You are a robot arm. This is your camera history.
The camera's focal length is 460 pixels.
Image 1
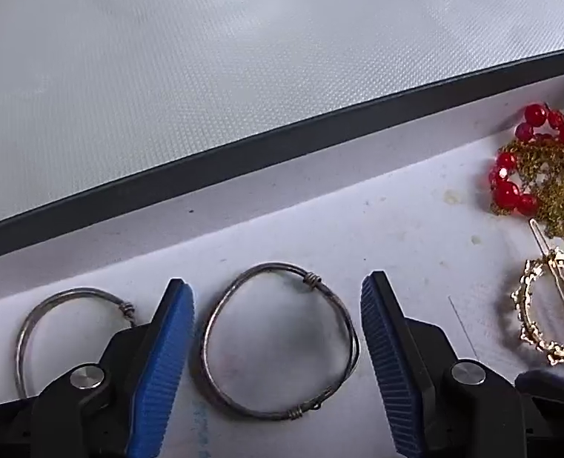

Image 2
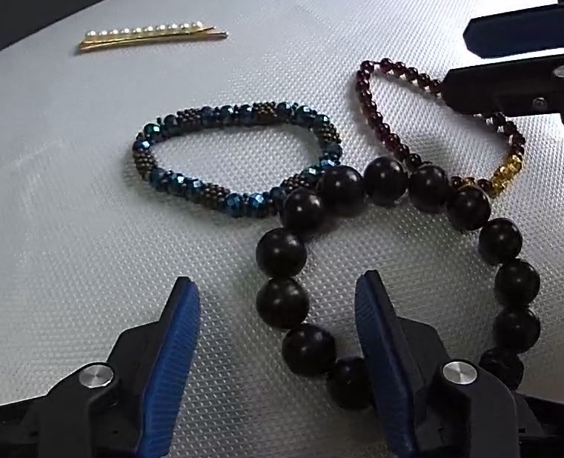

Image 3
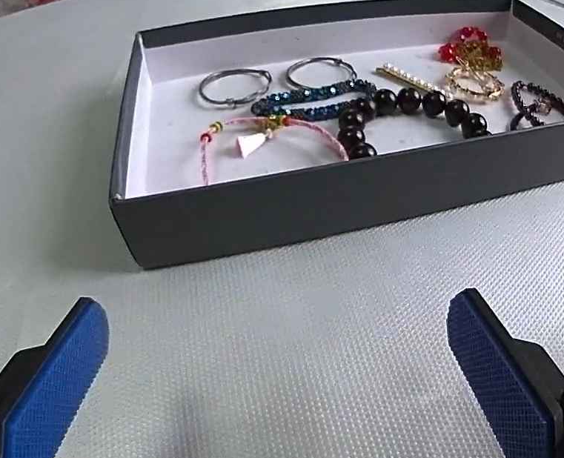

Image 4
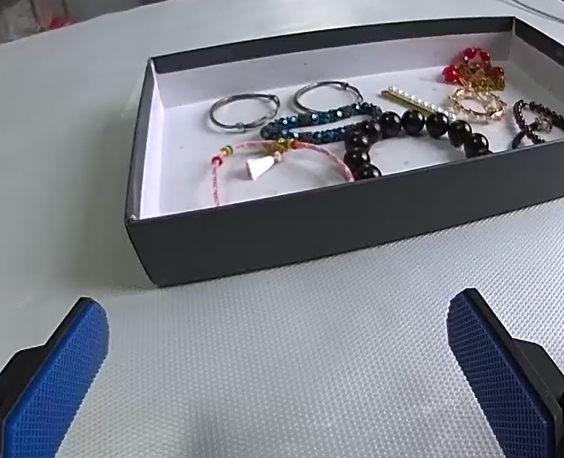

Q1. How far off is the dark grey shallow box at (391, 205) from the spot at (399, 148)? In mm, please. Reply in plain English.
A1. The distance from the spot at (399, 148) to the dark grey shallow box at (391, 205) is 79 millimeters.

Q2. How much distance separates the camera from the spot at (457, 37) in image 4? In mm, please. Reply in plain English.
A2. The spot at (457, 37) in image 4 has a depth from the camera of 320 millimeters.

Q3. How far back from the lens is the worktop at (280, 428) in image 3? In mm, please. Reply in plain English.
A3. Along the camera's viewing axis, the worktop at (280, 428) in image 3 is 142 millimeters out.

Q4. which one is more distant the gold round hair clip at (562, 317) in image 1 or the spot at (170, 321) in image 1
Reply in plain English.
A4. Ranking the gold round hair clip at (562, 317) in image 1 and the spot at (170, 321) in image 1 by depth, the farther comes out as the gold round hair clip at (562, 317) in image 1.

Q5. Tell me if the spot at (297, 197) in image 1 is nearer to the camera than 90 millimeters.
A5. No.

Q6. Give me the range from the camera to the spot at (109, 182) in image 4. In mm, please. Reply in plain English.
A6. The spot at (109, 182) in image 4 sits 260 millimeters from the camera.

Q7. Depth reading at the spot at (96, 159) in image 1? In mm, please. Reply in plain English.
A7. Relative to the camera, the spot at (96, 159) in image 1 sits at a depth of 166 millimeters.

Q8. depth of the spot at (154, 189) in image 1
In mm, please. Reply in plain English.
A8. Measured from the camera, the spot at (154, 189) in image 1 is 121 millimeters away.

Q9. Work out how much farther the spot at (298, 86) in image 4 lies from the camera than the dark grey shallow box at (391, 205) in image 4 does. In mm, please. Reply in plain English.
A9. The depth of the spot at (298, 86) in image 4 exceeds that of the dark grey shallow box at (391, 205) in image 4 by 131 millimeters.

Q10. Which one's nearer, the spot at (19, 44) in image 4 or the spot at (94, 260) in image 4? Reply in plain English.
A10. In the comparison between the spot at (19, 44) in image 4 and the spot at (94, 260) in image 4, the closer to the camera is the spot at (94, 260) in image 4.

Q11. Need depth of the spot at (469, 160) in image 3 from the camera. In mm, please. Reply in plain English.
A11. The depth of the spot at (469, 160) in image 3 is 182 millimeters.

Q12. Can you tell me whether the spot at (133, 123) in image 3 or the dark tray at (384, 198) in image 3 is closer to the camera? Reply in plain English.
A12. Looking at the spot at (133, 123) in image 3 and the dark tray at (384, 198) in image 3, what sits nearer the lens is the dark tray at (384, 198) in image 3.

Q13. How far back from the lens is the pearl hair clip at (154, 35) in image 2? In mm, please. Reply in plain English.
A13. The distance between the lens and the pearl hair clip at (154, 35) in image 2 is 186 millimeters.

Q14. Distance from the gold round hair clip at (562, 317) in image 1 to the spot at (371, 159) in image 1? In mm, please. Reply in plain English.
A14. The gold round hair clip at (562, 317) in image 1 lies at a distance from the spot at (371, 159) in image 1 of about 88 millimeters.

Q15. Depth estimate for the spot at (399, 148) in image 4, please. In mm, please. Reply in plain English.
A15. The distance from the camera to the spot at (399, 148) in image 4 is 257 millimeters.

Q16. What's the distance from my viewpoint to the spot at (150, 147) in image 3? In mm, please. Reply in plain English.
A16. The spot at (150, 147) in image 3 has a depth from the camera of 248 millimeters.

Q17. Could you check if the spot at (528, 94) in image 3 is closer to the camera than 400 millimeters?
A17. Yes.

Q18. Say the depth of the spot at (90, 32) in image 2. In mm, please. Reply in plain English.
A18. From where the picture was taken, the spot at (90, 32) in image 2 is about 183 millimeters away.

